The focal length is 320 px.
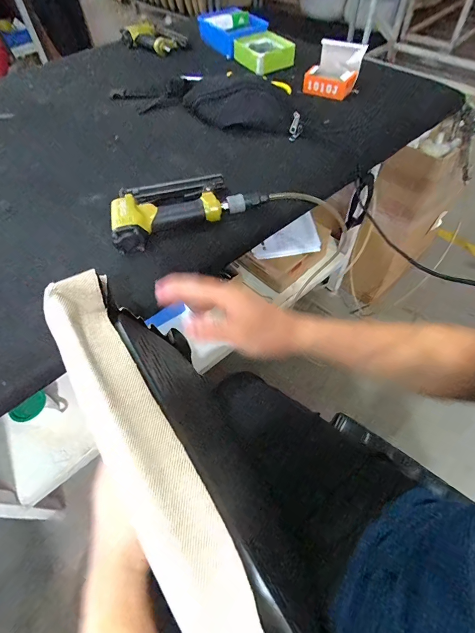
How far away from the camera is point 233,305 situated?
0.346m

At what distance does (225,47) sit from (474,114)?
682mm

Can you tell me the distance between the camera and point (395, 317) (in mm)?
1288

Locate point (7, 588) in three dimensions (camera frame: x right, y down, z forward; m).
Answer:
(-0.633, 0.748, 0.894)

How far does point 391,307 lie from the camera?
1272mm

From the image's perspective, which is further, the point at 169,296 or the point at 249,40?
the point at 249,40

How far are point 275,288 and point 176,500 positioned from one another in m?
0.914

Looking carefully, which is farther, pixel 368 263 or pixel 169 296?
pixel 368 263

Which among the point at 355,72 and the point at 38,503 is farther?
the point at 38,503

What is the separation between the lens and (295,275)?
42.30 inches

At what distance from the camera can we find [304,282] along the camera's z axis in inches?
42.92

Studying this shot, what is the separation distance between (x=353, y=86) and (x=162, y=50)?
0.577 metres

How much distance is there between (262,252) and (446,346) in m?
0.744

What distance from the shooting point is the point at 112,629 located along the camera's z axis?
0.256 meters

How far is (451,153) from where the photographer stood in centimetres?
83.8

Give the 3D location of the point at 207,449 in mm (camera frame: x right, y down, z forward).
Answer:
(-44, 197, 479)

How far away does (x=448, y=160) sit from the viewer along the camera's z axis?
0.861 metres

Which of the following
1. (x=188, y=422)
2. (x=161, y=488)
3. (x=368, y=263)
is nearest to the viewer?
(x=161, y=488)

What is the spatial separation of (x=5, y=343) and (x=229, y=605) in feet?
1.390

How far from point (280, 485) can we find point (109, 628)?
0.888 ft

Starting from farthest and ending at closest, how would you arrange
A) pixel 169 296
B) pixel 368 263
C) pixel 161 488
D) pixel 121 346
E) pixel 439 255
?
pixel 439 255
pixel 368 263
pixel 169 296
pixel 121 346
pixel 161 488

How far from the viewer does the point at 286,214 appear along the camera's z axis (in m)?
0.575

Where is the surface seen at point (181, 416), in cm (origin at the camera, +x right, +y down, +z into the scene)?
(-8.6, 15.3, 49.5)
